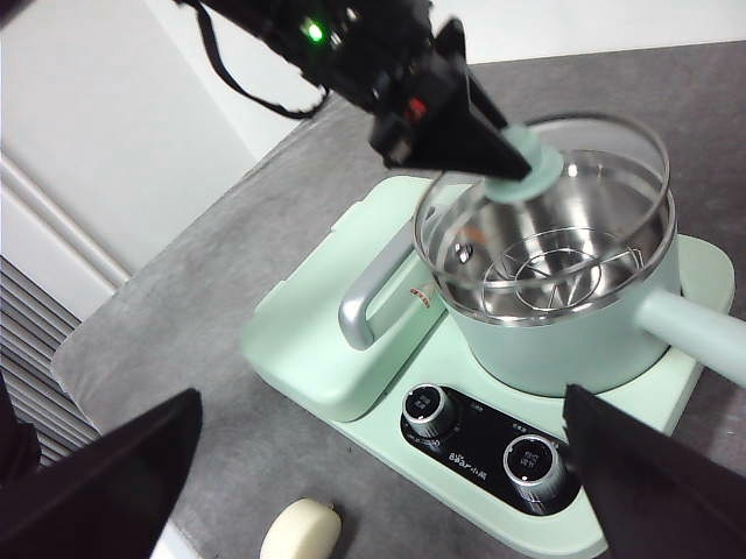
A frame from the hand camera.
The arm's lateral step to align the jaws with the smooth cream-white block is 57 mm left.
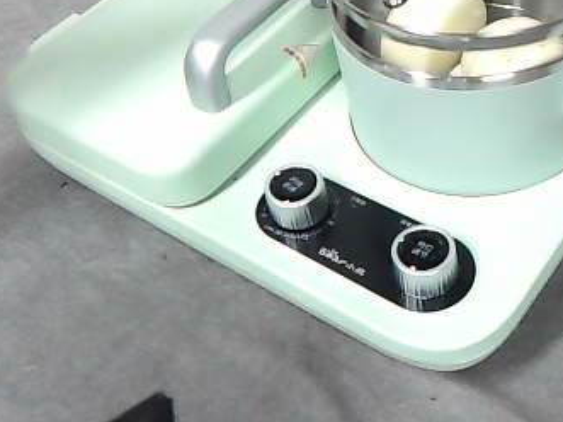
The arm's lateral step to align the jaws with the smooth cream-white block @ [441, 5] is 28 mm right.
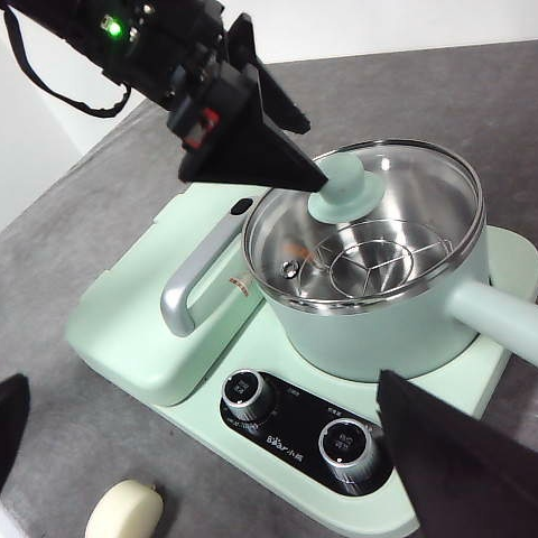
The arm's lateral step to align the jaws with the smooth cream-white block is 57 mm left.
